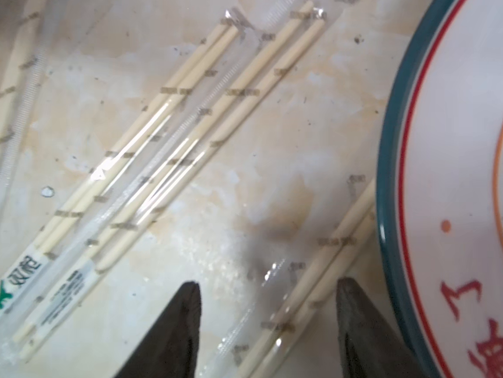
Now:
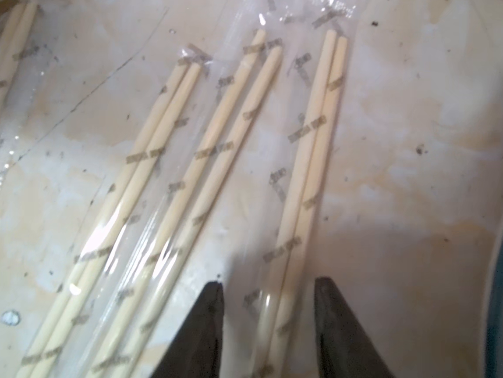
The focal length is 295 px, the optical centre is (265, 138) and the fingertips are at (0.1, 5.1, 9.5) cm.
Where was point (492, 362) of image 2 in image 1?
[381, 194]
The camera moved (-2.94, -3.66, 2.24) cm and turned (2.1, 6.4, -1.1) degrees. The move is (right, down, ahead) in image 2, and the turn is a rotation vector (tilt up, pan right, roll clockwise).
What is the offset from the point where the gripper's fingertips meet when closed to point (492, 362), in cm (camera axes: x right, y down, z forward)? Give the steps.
In image 1: (381, 194)
Lens distortion: small
With the camera's turn undone = (381, 194) rotated by (-2.1, -6.4, 1.1) degrees = (344, 205)
Parallax in y = 205 - 362 = -157 px
Pixels from centre = 205 - 138 = 67 px
Depth = (focal length * move down - pixels from centre * move ahead) / parallax = (295 * (-3.66) - 67 * 2.24) / (-157) = (-1079.7 - 150.08) / (-157) = -1229.78 / (-157) = 7.8 cm
Right of the camera: about 6.1 cm
Down from the camera: about 5.6 cm
From the fingertips = (right, down, depth) - fingertips = (6.1, 5.6, 7.8) - (0.1, 5.1, 9.5) = (6.0, 0.5, -1.7) cm
Is that point where the fingertips would close? no
